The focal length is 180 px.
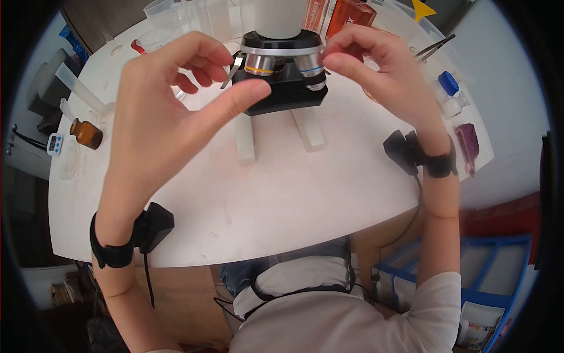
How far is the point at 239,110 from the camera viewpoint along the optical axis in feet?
0.32

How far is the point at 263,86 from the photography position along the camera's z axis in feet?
0.31

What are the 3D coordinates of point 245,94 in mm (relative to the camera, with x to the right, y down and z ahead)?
(-19, -46, 92)

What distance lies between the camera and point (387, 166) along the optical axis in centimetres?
23.9

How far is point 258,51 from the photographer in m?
0.10

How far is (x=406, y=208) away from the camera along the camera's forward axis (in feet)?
0.78

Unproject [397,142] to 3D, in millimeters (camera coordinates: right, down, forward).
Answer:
(149, -45, 190)

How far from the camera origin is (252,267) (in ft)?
1.11

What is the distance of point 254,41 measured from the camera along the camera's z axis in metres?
0.10

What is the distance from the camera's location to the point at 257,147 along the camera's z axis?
23.3cm

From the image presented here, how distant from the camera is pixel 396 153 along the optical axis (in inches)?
7.59

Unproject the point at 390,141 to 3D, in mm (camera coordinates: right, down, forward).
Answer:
(139, -45, 193)
